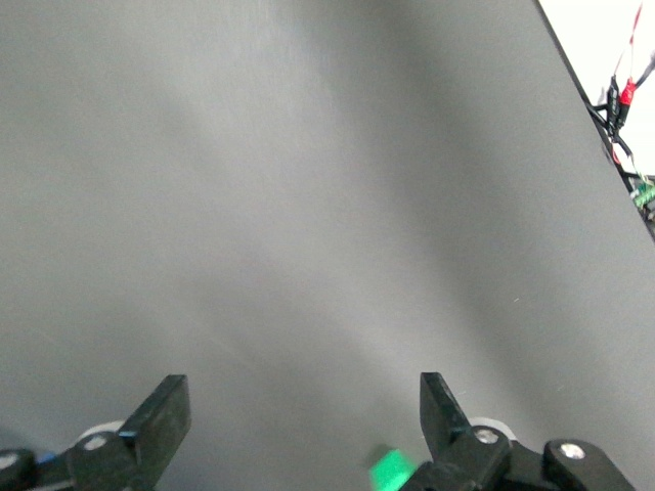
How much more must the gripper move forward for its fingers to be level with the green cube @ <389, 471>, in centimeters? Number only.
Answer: 23.4
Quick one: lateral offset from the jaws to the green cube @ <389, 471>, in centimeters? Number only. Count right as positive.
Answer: 7.2
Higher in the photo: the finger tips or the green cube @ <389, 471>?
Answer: the finger tips
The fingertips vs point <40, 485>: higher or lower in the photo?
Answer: higher
